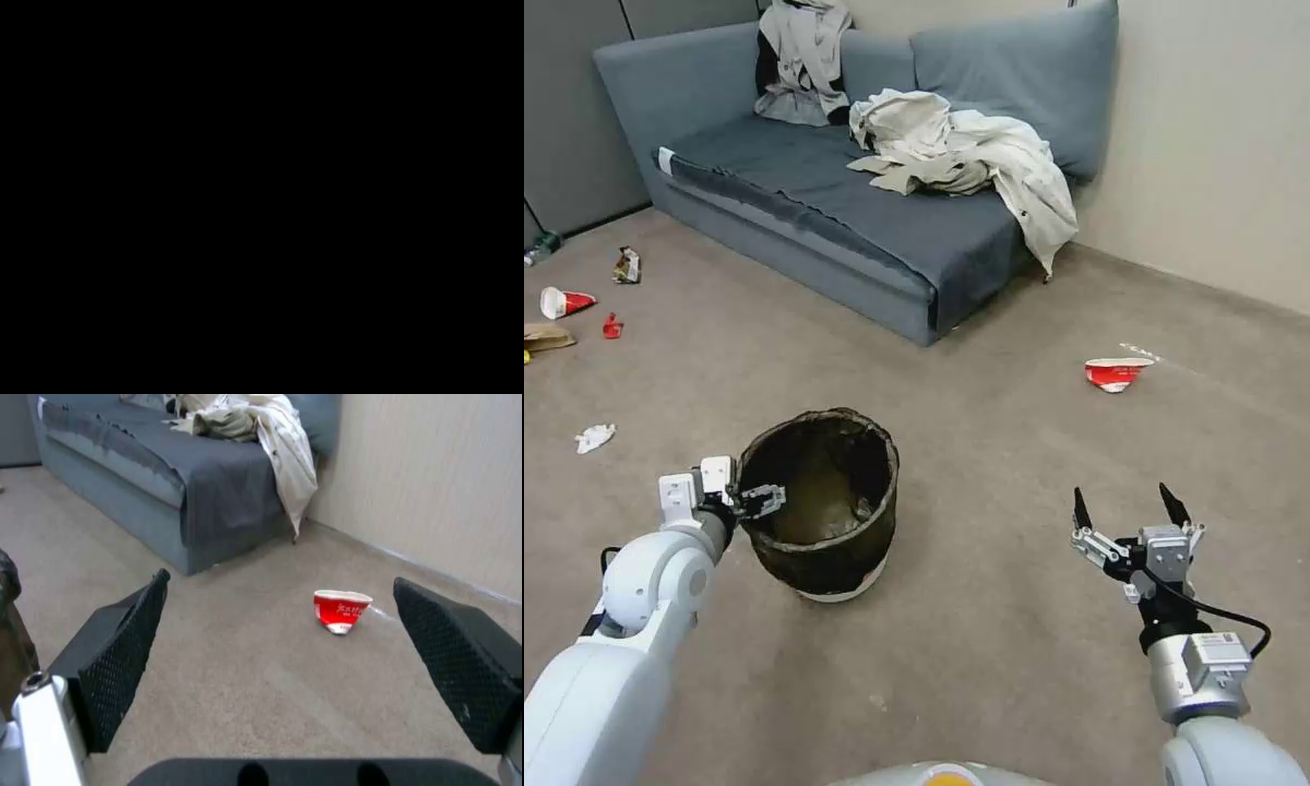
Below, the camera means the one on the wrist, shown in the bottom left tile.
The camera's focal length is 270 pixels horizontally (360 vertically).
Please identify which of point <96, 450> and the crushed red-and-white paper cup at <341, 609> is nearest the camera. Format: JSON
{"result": "crushed red-and-white paper cup at <341, 609>"}
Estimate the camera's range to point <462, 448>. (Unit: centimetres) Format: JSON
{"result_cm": 93}
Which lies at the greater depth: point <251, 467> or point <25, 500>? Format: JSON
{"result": "point <25, 500>"}
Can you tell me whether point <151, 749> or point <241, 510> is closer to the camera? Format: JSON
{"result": "point <151, 749>"}
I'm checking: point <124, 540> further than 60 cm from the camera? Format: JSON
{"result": true}
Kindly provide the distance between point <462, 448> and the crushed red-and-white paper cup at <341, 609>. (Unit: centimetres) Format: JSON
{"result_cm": 68}
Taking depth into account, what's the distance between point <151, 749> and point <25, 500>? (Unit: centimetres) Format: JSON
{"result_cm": 126}
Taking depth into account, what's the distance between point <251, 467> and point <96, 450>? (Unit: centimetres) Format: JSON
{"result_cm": 61}
